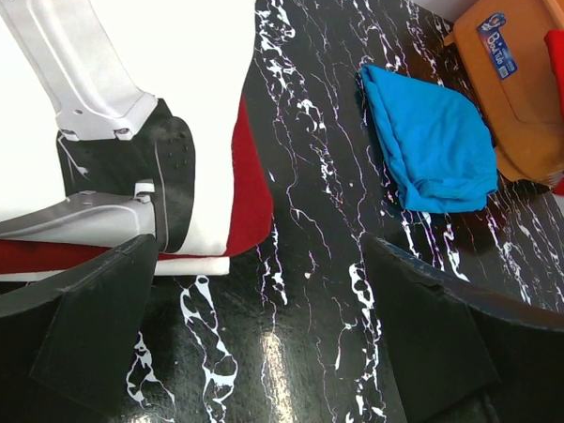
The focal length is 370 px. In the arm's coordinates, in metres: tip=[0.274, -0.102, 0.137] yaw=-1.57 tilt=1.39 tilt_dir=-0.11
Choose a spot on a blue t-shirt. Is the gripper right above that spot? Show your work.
Blue t-shirt: at (433, 142)
Spot straight below the gripper: (166, 307)
Offset right in the image ≈ 0.300 m
Offset up in the image ≈ 0.234 m
Image right, in the arm's axes = (cos(yaw), sin(yaw)) = (cos(-1.57), sin(-1.57)) = (0.001, -1.000)
Image up, in the arm's axes = (-sin(yaw), cos(yaw)) = (1.000, 0.001)
Move = offset right × image right + offset up × image up = 0.300 × (0.001, -1.000) + 0.234 × (1.000, 0.001) = (0.234, -0.300) m
Target = tip + move = (0.274, -0.102) + (0.234, -0.300) = (0.508, -0.402) m
Distance to move = √(0.234² + (-0.300)²) = 0.380 m
Lined up (within 0.02 m)? 0.380 ≥ 0.02, so no
